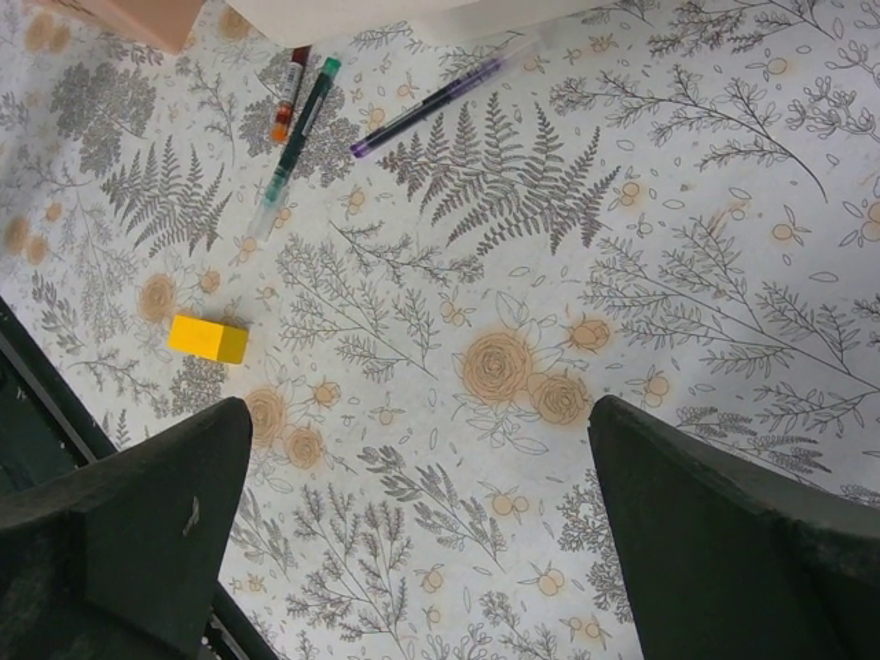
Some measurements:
closest to end effector among the marker at pixel (293, 74) and the green pen at pixel (260, 227) = green pen
TCP to the purple pen at pixel (454, 90) along tool axis (millimeters) = 285
lateral correction for the purple pen at pixel (454, 90) = right
